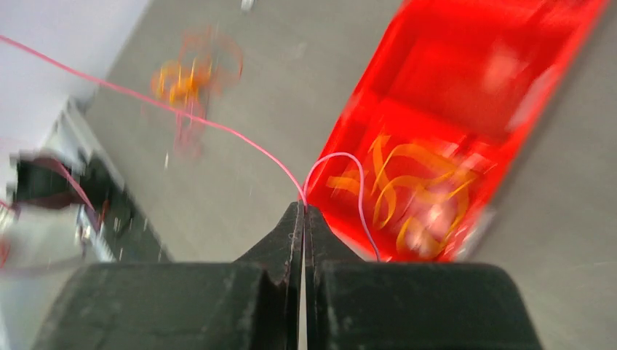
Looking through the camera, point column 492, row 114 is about 13 in away.
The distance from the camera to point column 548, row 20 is 10 in.
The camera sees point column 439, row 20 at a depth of 12 in.
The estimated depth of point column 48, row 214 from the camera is 28 in.
